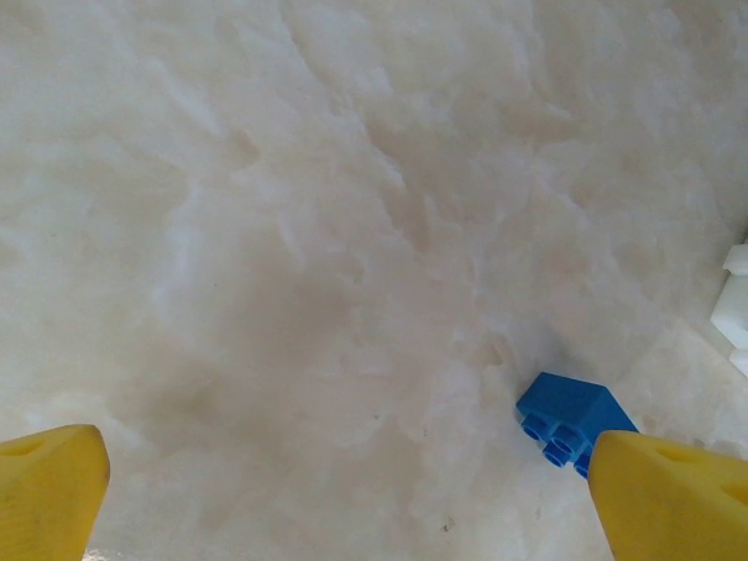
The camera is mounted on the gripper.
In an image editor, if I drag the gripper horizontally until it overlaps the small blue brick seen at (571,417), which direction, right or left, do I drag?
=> Right
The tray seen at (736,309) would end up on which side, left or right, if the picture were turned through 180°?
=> Left
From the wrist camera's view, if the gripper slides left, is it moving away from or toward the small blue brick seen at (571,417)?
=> Away from
